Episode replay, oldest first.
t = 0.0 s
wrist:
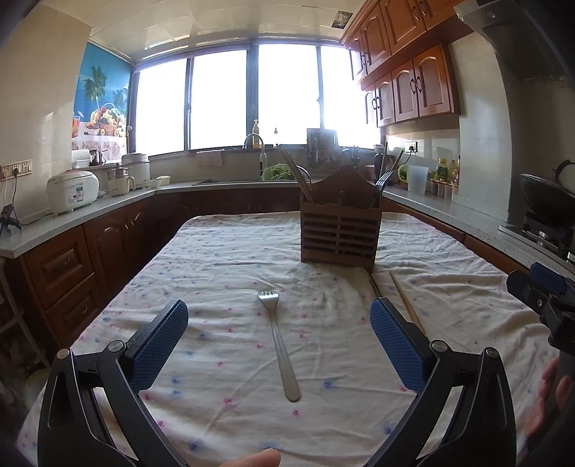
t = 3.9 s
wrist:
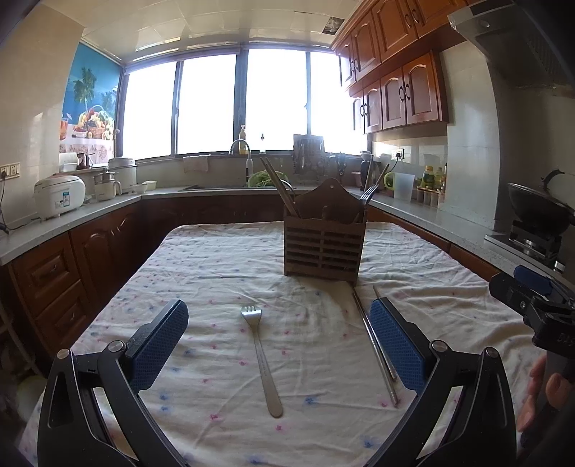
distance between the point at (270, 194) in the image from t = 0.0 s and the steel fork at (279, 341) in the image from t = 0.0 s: 123cm.
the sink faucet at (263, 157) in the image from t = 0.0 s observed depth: 173cm.
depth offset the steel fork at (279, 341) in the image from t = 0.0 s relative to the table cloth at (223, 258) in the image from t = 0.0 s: -20cm.
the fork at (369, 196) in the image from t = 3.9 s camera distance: 37cm.
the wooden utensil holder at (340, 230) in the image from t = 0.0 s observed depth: 38cm.
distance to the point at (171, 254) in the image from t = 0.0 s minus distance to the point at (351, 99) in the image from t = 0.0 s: -139cm.
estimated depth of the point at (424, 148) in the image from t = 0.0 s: 134cm.
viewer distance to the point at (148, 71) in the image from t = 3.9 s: 161cm.
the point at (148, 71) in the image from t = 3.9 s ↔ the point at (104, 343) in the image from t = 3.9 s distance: 265cm.
